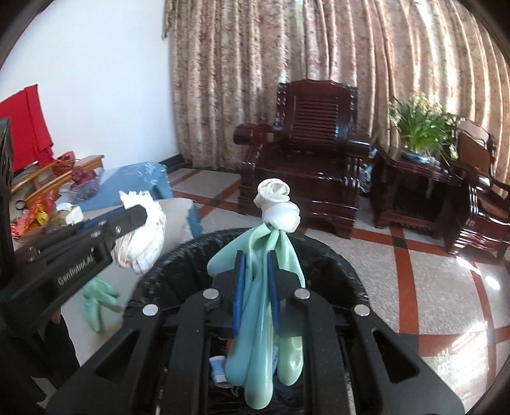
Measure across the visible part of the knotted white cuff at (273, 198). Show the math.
Physical size ≈ 4.8 cm
Opposite edges: (265, 180), (288, 232)
Apparent size = √((288 − 265)² + (232 − 180)²) = 57 px
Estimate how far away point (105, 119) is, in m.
1.429
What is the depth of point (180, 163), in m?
2.525
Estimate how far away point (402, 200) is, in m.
1.222
